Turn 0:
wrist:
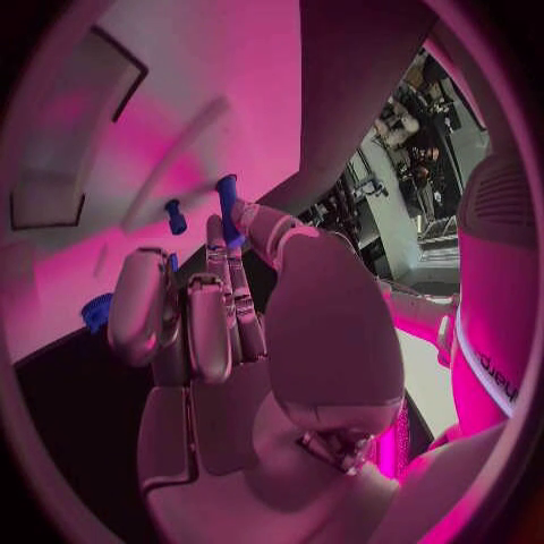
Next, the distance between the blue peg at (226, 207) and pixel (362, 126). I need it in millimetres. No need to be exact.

236 millimeters

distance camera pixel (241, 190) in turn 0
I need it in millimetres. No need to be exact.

166 millimeters

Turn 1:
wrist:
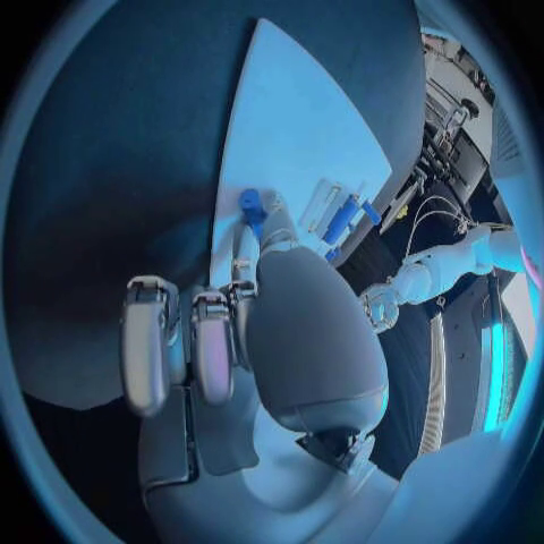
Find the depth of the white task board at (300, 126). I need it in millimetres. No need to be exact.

88 millimeters

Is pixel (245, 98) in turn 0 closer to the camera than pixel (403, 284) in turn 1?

yes

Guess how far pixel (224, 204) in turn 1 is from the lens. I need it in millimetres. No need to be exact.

98 millimeters

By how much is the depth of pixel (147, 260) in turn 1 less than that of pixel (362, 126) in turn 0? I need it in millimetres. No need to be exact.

86 millimeters

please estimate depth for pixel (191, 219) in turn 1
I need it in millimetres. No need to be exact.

92 millimeters

